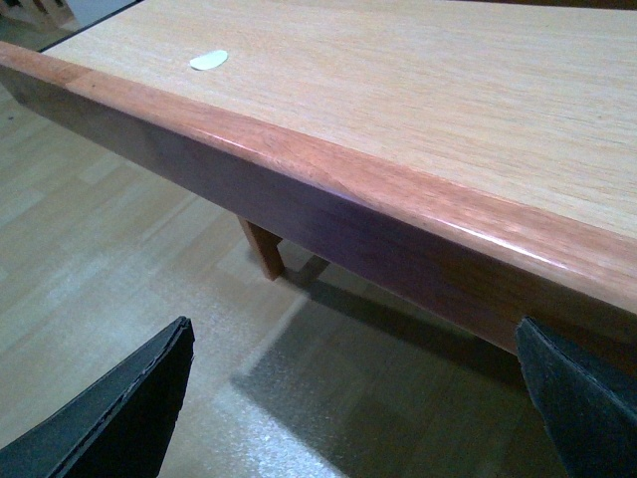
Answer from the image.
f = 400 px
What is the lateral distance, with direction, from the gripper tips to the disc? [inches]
3.2 inches left
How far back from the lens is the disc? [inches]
around 10.0 inches
